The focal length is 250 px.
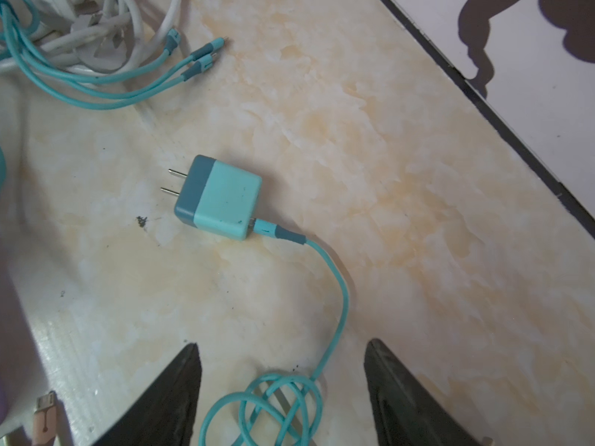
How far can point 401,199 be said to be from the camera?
20.4 cm

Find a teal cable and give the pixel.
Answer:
[346,297]

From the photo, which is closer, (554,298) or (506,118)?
(554,298)

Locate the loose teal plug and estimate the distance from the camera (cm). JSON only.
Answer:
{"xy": [217, 197], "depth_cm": 15.1}

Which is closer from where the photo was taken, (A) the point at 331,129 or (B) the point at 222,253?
(B) the point at 222,253

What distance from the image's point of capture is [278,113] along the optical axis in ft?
0.664

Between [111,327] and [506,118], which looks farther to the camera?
[506,118]

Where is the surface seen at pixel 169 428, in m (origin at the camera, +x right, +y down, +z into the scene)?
(-0.037, 0.055, 0.072)

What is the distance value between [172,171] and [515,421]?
0.930 ft

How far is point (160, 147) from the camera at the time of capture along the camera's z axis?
0.179m

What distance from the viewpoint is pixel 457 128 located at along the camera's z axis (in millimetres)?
231

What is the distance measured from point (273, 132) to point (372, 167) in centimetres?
8.5

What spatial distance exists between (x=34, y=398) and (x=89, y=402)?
1.14 inches

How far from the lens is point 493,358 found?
188 mm

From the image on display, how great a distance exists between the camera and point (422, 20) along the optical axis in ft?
0.883

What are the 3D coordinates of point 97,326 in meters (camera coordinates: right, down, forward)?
(-0.122, 0.059, 0.147)

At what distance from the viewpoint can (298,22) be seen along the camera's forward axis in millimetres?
228

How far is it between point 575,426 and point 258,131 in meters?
0.294

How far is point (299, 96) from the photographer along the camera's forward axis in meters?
0.210
